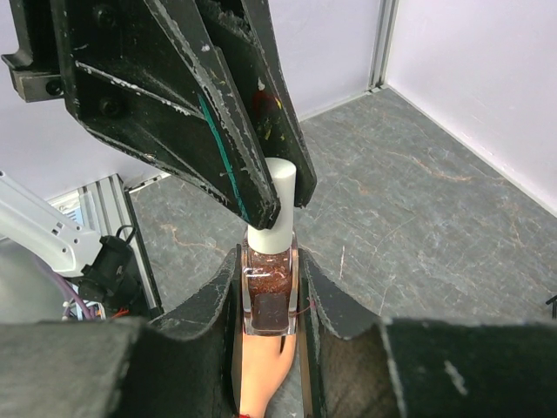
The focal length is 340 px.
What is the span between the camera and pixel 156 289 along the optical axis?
1.980ft

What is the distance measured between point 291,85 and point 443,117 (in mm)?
369

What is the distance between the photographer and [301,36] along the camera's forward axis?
75.6 centimetres

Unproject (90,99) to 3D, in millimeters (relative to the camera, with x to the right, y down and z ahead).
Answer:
(-63, -37, 114)

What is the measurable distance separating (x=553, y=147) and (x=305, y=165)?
693 millimetres

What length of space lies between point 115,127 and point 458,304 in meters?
0.574

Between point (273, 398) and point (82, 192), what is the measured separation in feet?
1.950

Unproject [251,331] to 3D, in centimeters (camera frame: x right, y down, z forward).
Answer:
(-0.9, 4.4, 12.4)

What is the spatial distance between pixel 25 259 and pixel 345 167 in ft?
2.208

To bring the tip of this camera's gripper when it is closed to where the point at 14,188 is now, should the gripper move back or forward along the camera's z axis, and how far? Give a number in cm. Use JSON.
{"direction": "forward", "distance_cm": 24.4}

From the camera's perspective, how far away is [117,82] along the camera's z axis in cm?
11.0

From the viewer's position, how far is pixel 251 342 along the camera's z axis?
50.3cm

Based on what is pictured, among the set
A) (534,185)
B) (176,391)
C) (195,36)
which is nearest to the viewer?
(176,391)

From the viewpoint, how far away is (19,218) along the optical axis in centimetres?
39.3

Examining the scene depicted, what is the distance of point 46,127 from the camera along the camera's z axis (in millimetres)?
638

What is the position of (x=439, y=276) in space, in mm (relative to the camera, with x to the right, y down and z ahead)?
(275, 113, 570)

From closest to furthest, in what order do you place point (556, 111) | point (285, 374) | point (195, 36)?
point (195, 36), point (285, 374), point (556, 111)

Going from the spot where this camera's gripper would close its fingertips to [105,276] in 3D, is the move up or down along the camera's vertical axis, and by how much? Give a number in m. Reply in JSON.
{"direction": "down", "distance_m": 0.074}

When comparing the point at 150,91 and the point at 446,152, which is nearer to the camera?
the point at 150,91

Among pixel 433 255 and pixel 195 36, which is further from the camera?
pixel 433 255

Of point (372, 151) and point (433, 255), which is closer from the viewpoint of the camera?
point (433, 255)

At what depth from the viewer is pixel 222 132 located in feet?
0.327

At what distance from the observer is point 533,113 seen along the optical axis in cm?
61.2

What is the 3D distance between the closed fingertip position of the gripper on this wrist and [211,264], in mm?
493

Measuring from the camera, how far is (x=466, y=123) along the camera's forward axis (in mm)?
750

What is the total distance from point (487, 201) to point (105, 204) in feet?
2.561

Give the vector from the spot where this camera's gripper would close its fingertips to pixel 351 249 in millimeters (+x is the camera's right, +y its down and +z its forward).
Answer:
(136, 51, 467)
